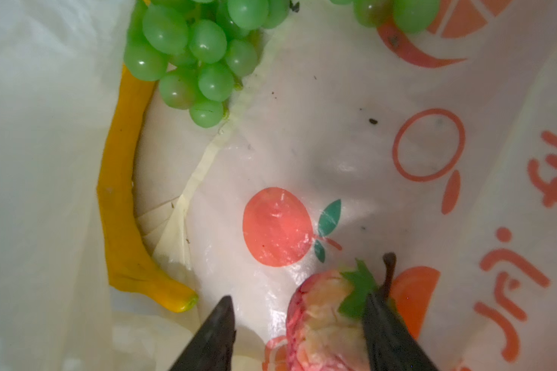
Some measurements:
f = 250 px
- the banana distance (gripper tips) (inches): 5
